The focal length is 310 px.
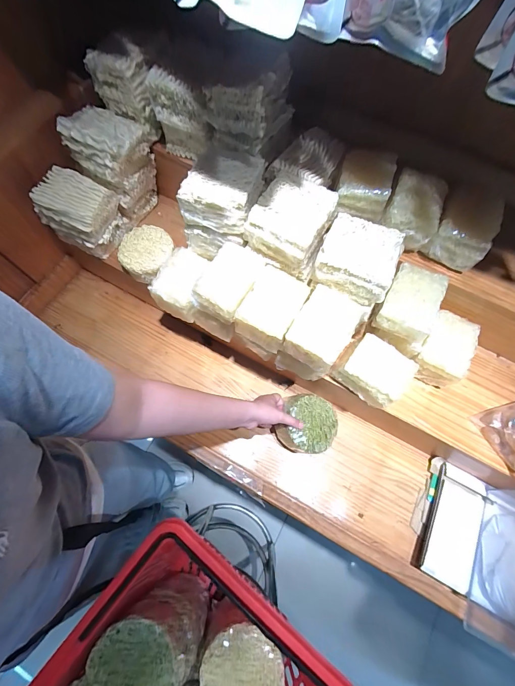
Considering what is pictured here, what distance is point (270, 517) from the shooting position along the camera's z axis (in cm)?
120.9

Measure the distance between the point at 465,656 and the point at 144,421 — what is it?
147.5cm

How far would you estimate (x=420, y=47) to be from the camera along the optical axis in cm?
30.0

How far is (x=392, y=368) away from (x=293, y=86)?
0.509 metres

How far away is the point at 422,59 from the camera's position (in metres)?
0.307

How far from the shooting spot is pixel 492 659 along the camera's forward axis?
1033 mm

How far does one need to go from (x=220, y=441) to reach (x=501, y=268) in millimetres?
654

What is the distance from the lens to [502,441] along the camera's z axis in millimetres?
571

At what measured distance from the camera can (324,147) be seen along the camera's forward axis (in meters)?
0.559

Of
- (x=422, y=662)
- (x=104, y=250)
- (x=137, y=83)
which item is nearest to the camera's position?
(x=137, y=83)

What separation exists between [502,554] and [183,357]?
0.740 metres

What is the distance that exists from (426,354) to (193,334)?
526mm

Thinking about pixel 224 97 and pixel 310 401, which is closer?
pixel 224 97

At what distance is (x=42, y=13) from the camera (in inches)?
19.77

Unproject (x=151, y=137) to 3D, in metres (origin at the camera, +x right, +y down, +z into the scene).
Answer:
(-0.215, -0.415, 0.620)

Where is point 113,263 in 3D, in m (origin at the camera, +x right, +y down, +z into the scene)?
(-0.323, -0.179, 0.688)

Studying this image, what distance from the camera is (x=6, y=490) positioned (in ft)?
0.639

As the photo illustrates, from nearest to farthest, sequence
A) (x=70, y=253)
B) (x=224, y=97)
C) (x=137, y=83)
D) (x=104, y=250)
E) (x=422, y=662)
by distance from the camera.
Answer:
1. (x=224, y=97)
2. (x=137, y=83)
3. (x=104, y=250)
4. (x=70, y=253)
5. (x=422, y=662)

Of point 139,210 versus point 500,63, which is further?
point 139,210

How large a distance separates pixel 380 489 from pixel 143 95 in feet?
3.011

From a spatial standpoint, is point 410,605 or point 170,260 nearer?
point 170,260

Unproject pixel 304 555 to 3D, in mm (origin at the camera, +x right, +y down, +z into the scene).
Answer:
(179, 813, 1173)

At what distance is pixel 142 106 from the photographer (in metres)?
0.573
